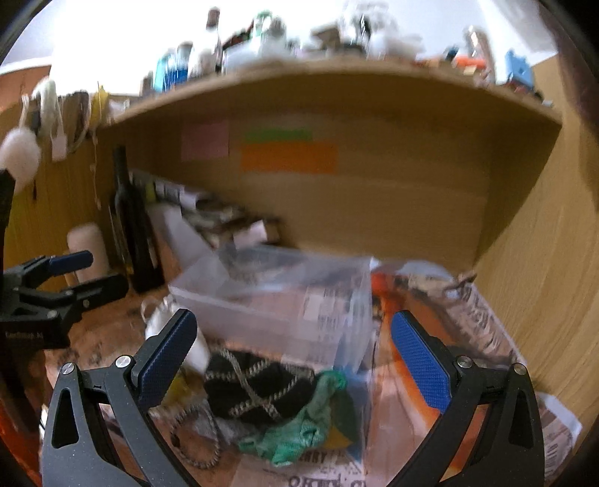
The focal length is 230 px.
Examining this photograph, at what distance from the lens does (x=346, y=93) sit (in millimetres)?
253

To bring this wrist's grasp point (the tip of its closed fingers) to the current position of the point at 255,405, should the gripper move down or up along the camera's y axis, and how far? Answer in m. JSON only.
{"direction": "down", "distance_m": 0.093}

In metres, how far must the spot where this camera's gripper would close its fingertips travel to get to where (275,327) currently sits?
0.129

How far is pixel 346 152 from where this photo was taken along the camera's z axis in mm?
390

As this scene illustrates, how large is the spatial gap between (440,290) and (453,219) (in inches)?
5.93

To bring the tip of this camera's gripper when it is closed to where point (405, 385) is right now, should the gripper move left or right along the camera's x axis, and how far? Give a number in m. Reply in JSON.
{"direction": "right", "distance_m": 0.130}

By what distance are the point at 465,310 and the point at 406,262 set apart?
0.520ft

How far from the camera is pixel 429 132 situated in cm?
32.0

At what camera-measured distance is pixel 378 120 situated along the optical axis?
1.131 feet

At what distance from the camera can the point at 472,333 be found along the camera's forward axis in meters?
0.277

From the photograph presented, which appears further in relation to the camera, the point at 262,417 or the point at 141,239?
the point at 141,239

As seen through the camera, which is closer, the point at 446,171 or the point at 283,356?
the point at 283,356

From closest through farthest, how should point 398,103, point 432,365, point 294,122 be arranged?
point 432,365 → point 398,103 → point 294,122

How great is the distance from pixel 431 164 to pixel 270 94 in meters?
0.297

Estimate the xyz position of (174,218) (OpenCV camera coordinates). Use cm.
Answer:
(-22.5, -5.7, 39.5)

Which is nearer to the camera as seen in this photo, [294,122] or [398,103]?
[398,103]

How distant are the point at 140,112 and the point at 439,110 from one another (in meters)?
0.458

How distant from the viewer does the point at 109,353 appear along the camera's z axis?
22.4cm

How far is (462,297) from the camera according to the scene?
1.218 feet

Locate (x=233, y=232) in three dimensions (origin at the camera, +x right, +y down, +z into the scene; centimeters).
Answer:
(-12.0, -3.2, 44.7)

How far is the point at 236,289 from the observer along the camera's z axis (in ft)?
1.297

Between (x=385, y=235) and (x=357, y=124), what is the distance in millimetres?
216

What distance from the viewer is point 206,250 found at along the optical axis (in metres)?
0.412

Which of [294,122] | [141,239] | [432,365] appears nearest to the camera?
[432,365]

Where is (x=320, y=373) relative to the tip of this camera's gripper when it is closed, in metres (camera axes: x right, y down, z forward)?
(0.024, 0.080, 0.065)

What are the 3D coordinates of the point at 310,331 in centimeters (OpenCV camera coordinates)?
(1.8, 8.7, 23.4)

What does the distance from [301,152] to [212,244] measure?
24.5cm
